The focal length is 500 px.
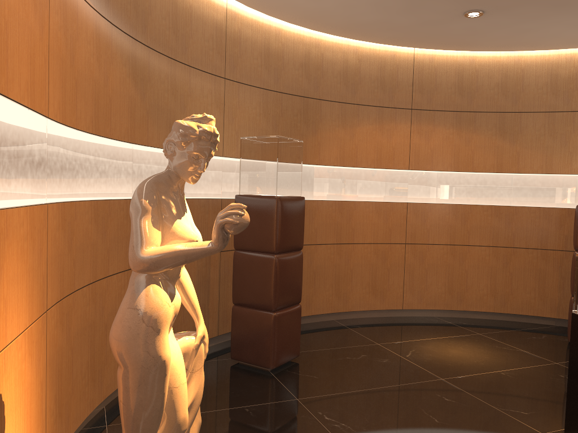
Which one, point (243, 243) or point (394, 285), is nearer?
point (243, 243)

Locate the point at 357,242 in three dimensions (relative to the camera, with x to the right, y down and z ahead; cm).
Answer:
(82, 32, 606)

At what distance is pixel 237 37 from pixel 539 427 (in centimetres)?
415

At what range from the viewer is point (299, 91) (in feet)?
18.2

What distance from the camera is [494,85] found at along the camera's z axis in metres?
6.16

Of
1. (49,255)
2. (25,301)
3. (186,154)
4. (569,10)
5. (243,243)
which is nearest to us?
(186,154)

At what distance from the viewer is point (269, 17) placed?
17.1 feet

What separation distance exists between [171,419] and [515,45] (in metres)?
5.65

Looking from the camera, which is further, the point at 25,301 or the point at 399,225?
the point at 399,225

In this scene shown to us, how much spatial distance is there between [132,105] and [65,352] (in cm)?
177

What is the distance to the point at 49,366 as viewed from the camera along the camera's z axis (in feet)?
8.09

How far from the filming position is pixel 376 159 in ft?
19.9

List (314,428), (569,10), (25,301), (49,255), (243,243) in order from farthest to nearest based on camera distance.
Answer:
(569,10)
(243,243)
(314,428)
(49,255)
(25,301)

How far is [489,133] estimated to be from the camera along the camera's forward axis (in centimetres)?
619

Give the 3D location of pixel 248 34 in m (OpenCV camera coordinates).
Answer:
(-0.41, -1.82, 5.00)

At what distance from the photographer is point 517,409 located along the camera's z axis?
12.0ft

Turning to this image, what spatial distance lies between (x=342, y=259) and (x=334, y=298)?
48 centimetres

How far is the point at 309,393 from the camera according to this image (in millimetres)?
3829

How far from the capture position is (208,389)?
3.84 m

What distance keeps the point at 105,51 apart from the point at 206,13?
1.59 m

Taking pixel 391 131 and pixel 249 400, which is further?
pixel 391 131

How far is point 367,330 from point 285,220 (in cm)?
211

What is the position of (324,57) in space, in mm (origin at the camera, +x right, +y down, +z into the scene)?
(402, -1816, 5700)
